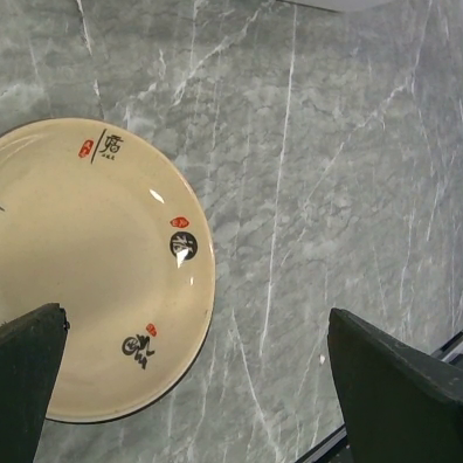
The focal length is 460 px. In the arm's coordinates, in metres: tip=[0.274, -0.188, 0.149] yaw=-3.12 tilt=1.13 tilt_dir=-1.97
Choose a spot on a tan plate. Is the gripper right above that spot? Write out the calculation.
Tan plate: at (70, 213)
Spot straight below the gripper: (41, 309)
Offset right in the image ≈ 0.005 m
Offset up in the image ≈ 0.051 m
Image right, in the arm's axes = (cos(yaw), sin(yaw)) = (cos(-3.12), sin(-3.12)) = (-1.000, -0.022)
Image up, in the arm's axes = (-sin(yaw), cos(yaw)) = (0.022, -1.000)
Move = offset right × image right + offset up × image up = 0.005 × (-1.000, -0.022) + 0.051 × (0.022, -1.000) = (-0.004, -0.051) m
Goal = tip + move = (0.274, -0.188) + (-0.004, -0.051) = (0.270, -0.239) m
Length of the move = √((-0.004)² + (-0.051)²) = 0.051 m
Lined up (within 0.02 m)? 0.051 ≥ 0.02, so no
